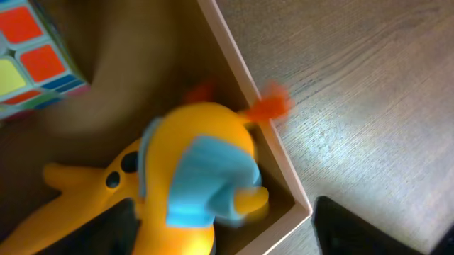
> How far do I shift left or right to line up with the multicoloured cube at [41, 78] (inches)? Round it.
4 in left, approximately.
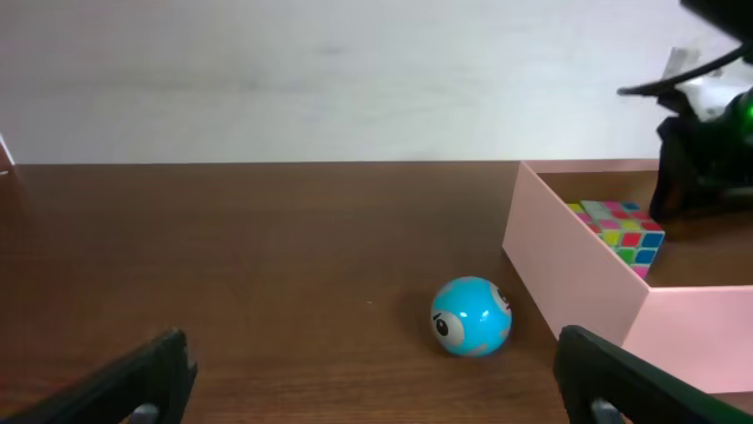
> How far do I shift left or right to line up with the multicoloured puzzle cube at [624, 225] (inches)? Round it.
9 in right, approximately.
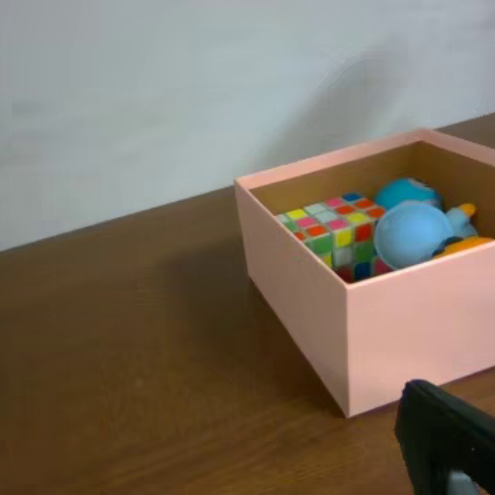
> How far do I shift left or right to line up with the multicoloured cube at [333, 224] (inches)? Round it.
5 in right, approximately.
